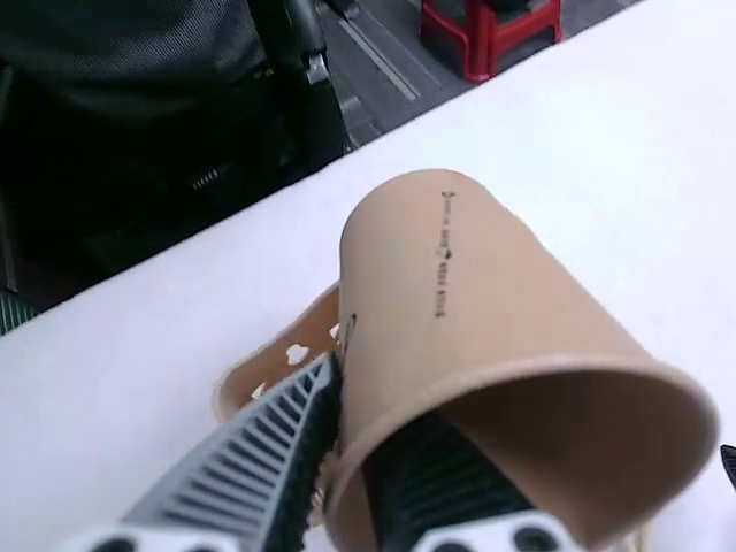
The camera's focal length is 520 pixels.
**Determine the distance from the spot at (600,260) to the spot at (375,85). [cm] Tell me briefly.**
It's about 113 cm.

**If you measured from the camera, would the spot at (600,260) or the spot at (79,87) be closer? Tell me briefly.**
The nearer one is the spot at (600,260).

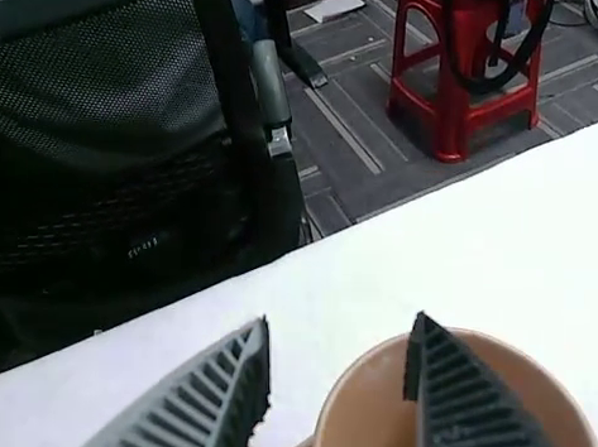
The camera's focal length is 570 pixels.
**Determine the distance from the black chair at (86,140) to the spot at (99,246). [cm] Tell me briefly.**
It's about 16 cm.

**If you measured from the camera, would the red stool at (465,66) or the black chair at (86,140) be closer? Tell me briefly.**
The nearer one is the black chair.

